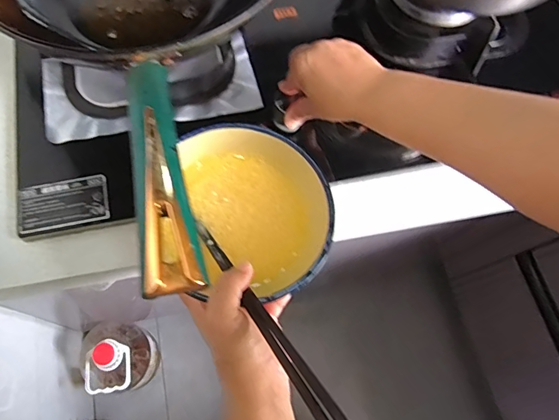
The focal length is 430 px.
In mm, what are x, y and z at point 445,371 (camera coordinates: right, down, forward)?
(437, 438, 1278)

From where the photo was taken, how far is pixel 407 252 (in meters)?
1.317

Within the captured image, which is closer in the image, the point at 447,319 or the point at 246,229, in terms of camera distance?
the point at 246,229

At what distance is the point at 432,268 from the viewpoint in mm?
1297

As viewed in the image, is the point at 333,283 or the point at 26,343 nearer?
the point at 26,343

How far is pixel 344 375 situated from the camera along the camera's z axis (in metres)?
1.335

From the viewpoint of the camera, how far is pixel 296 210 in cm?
44.0

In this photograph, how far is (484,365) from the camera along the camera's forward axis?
123.9 cm

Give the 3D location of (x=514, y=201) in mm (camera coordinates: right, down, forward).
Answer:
(172, -8, 357)

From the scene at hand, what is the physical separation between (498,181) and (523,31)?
40.6 cm

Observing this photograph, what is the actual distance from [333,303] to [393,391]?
28.5 cm

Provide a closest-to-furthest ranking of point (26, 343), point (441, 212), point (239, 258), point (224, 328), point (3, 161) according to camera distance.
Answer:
1. point (224, 328)
2. point (239, 258)
3. point (3, 161)
4. point (441, 212)
5. point (26, 343)

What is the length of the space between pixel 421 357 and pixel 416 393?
99 mm

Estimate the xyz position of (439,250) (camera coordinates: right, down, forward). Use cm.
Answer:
(42.7, 11.0, 128.2)

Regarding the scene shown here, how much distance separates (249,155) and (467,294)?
3.295ft

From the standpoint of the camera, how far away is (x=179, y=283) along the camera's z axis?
0.255m

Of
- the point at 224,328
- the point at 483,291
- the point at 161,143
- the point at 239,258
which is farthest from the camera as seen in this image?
the point at 483,291

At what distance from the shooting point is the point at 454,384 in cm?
126.6

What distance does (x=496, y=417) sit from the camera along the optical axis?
3.973 ft

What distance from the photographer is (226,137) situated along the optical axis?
0.448 m

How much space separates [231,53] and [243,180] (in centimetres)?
20.9

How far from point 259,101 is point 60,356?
774mm
